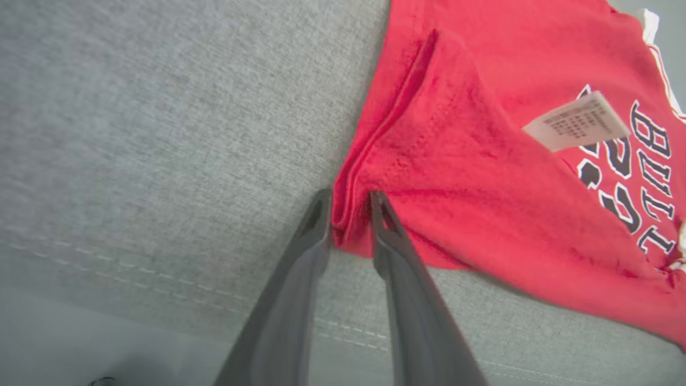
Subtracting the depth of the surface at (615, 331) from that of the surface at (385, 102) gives -68 millimetres.
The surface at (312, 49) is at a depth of 100 millimetres.
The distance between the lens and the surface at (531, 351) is 151 millimetres.
